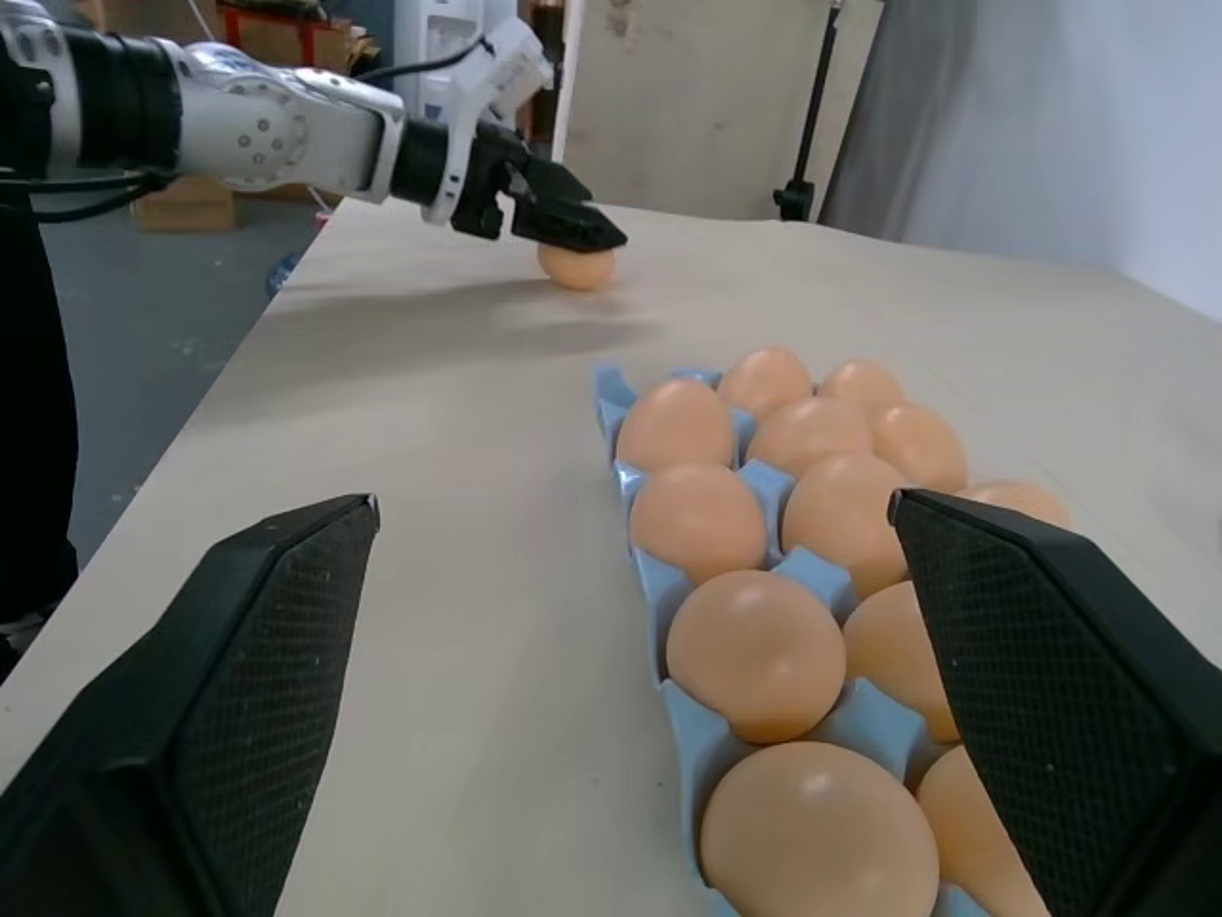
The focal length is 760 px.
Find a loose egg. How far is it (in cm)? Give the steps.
Pixel: (577, 266)
Opposite edges: (541, 265), (615, 273)
Size in pixels = sqrt((615 - 541)^2 + (273 - 265)^2) = 74 px
Physical size ≈ 4.9 cm
Distance from the camera = focal length * physical size / size in pixels = 760 * 4.9 / 74 = 50.3 cm
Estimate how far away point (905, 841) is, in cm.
15.1
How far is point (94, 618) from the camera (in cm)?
23.4
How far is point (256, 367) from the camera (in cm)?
38.0
